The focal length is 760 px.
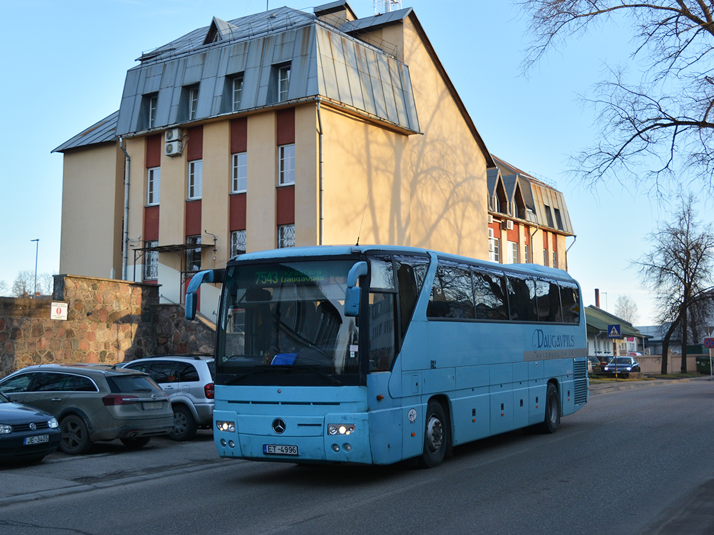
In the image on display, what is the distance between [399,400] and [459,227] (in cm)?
2749

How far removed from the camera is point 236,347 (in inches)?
397

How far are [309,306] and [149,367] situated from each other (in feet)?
24.3

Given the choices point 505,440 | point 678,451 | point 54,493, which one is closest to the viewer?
point 54,493

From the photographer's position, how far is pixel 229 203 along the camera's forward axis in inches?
1138

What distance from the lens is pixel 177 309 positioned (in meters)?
24.9

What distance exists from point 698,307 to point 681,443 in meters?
41.7

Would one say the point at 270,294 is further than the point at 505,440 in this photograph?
No

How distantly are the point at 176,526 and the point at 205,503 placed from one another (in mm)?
1247

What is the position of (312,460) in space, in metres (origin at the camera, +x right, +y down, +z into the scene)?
(-0.56, 2.42, 9.49)

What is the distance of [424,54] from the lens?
34.4 m

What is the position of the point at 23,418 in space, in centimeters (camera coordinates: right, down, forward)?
(-500, 227, 1129)

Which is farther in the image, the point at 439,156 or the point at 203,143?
the point at 439,156

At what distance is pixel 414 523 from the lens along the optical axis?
739 centimetres

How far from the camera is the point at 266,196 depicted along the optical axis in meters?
28.0

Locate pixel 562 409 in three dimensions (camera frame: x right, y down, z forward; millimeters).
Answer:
(4518, 3121, 16702)

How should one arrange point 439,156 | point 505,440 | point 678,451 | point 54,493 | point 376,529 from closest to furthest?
point 376,529 < point 54,493 < point 678,451 < point 505,440 < point 439,156

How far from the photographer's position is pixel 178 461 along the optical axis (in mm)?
12439

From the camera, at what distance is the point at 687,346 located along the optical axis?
246ft

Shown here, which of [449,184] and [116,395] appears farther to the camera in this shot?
[449,184]

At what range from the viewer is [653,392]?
3119cm

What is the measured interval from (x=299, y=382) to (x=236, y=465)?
3242 mm

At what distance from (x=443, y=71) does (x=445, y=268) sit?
1021 inches
